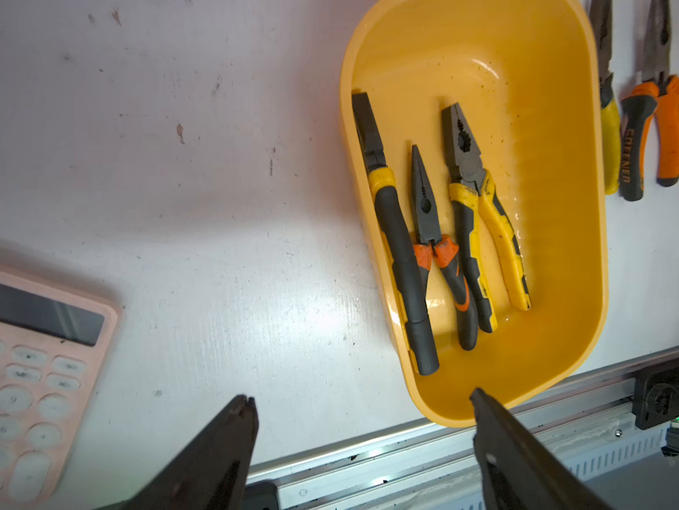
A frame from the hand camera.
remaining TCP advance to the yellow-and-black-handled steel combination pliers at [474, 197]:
5.8 inches
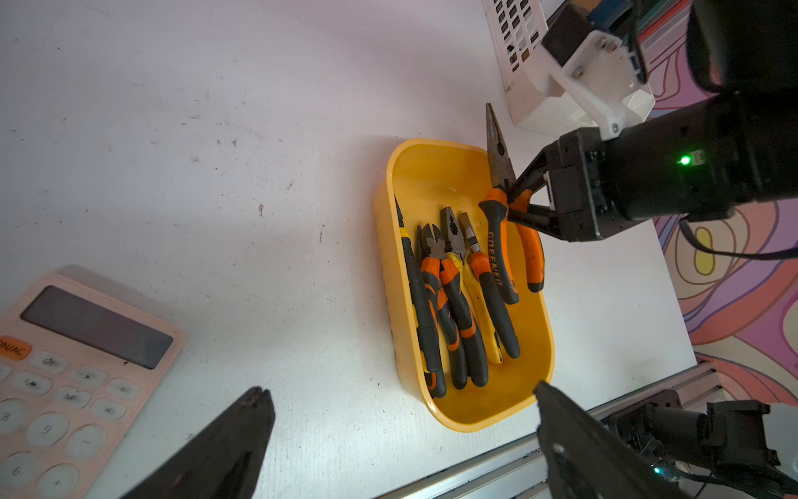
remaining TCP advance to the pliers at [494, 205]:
6.8 inches
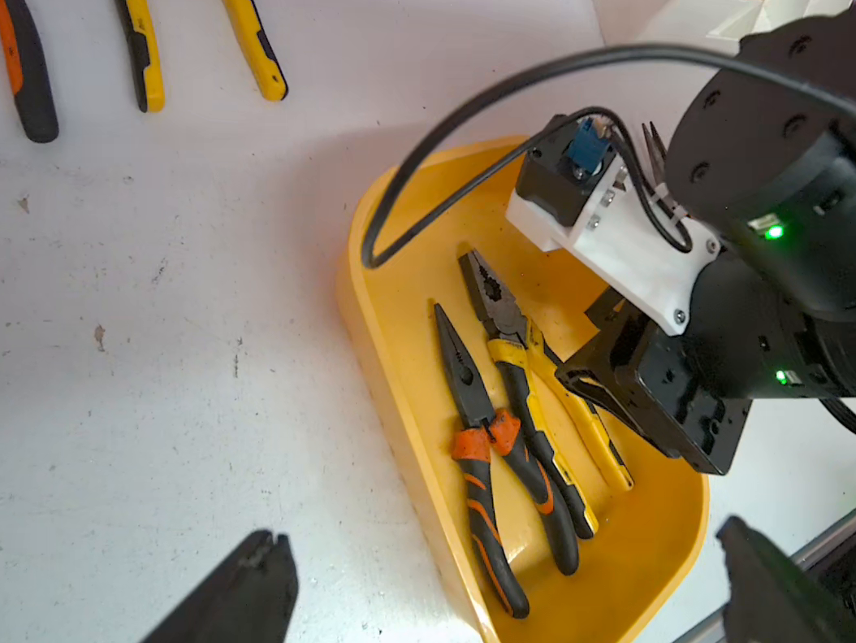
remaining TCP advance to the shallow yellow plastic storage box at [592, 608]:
4.5 inches
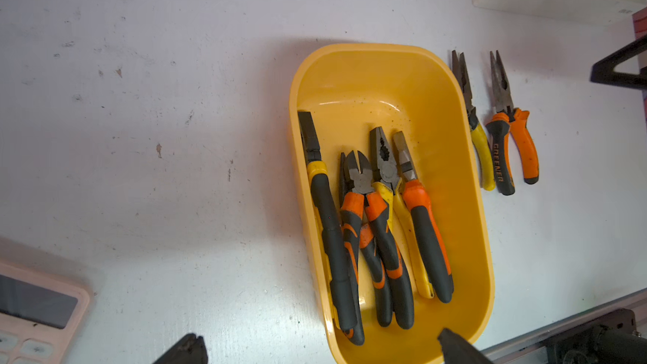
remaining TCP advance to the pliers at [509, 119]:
10.5 inches
